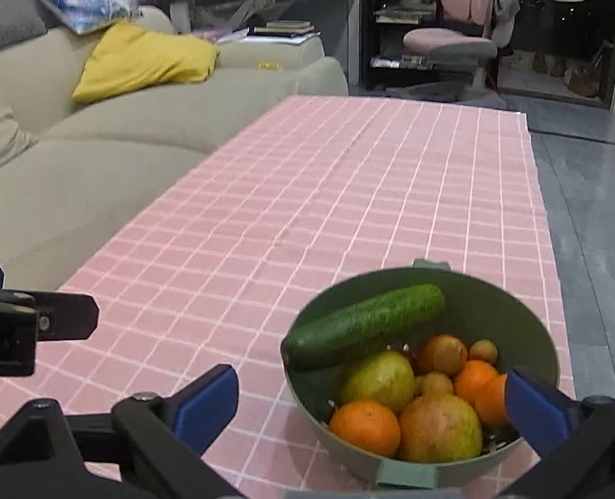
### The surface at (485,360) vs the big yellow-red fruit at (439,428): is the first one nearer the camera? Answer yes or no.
No

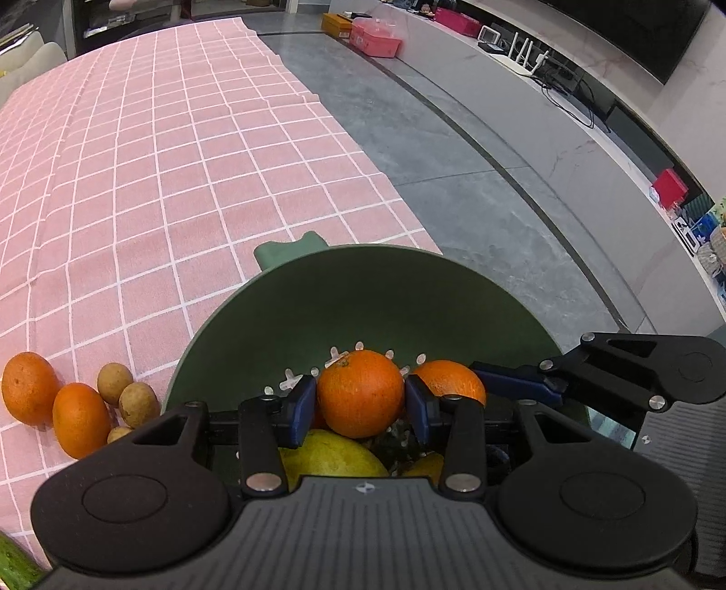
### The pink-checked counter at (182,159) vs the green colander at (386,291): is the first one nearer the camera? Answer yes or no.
No

